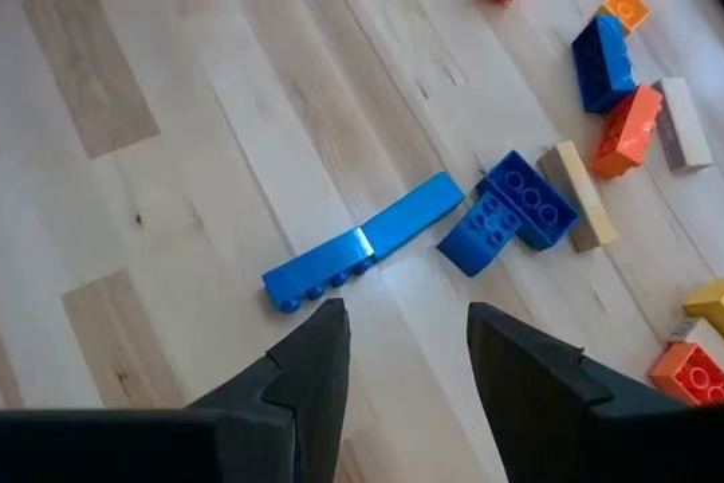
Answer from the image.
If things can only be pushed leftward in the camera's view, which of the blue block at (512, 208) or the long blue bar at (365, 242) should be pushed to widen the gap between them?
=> The long blue bar.
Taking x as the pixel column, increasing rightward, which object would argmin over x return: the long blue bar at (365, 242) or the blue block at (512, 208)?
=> The long blue bar.
